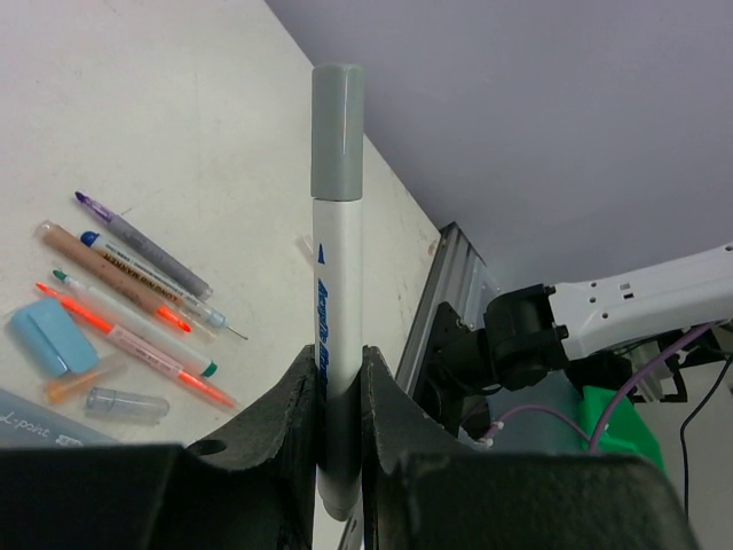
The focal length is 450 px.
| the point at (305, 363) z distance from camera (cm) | 12.1 |
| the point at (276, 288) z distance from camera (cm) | 38.7 |
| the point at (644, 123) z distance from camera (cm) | 58.7 |
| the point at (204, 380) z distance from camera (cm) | 29.6 |
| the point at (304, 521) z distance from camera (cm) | 8.7 |
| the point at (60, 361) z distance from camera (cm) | 23.0 |
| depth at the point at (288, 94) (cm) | 53.2 |
